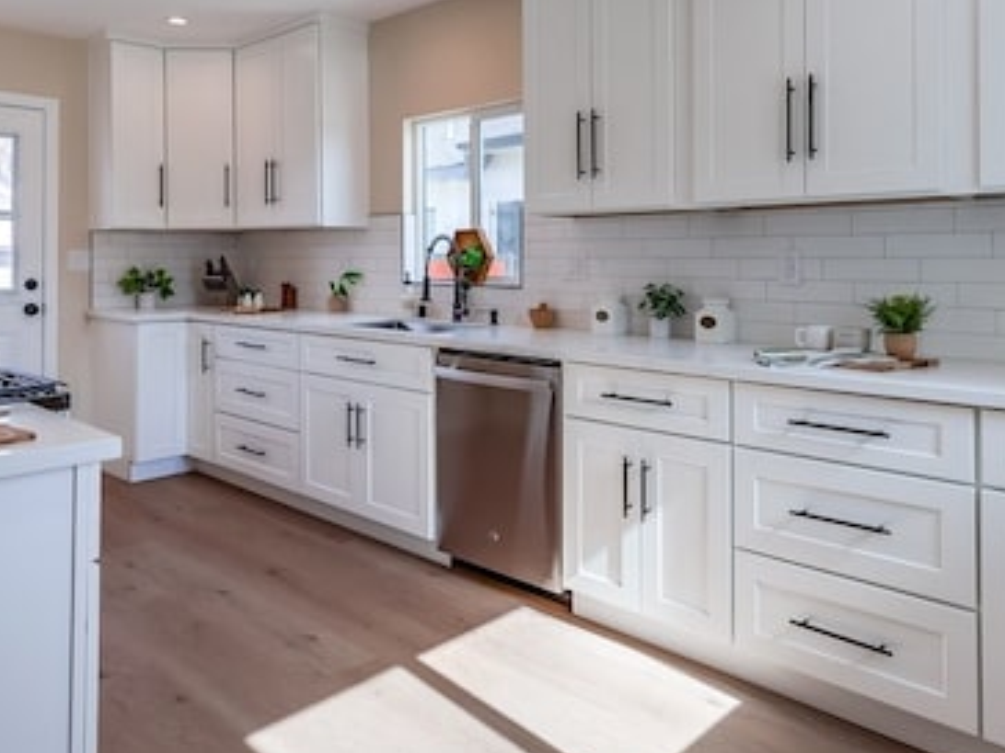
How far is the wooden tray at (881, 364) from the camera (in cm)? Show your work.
Opposite edges: (836, 364), (939, 364)
Real size ≈ 28.4 cm
Size in the image = 939 − 836 = 103 px
Focal length ≈ 860 px
Depth = focal length × real size ÷ size in the image = 860 × 28.4 ÷ 103 = 237.1 cm
